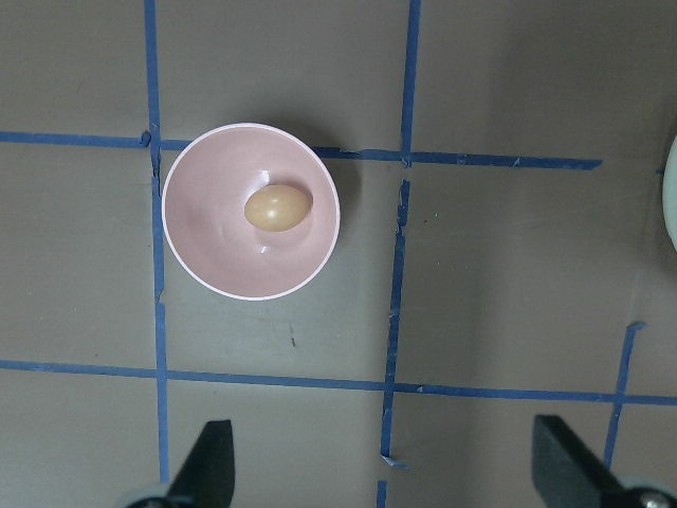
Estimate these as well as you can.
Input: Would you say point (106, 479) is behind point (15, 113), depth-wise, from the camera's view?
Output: Yep.
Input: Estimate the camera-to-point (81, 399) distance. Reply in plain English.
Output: The distance between the lens and point (81, 399) is 52.1 centimetres.
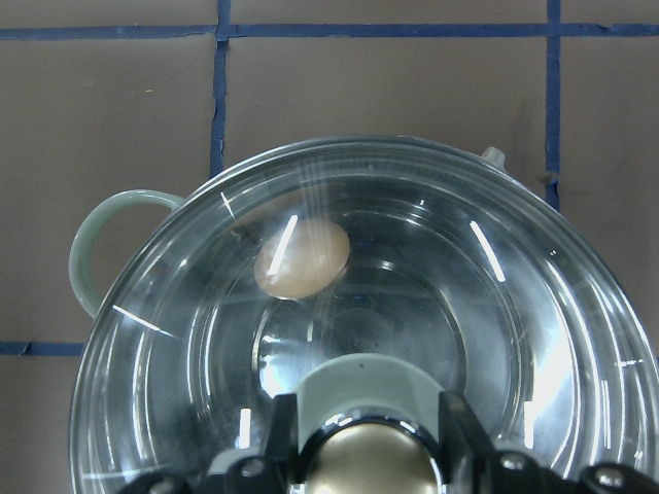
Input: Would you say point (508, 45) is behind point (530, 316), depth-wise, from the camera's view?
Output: Yep.
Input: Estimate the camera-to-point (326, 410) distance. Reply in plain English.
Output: The distance between the lens and point (326, 410) is 15.5 centimetres.
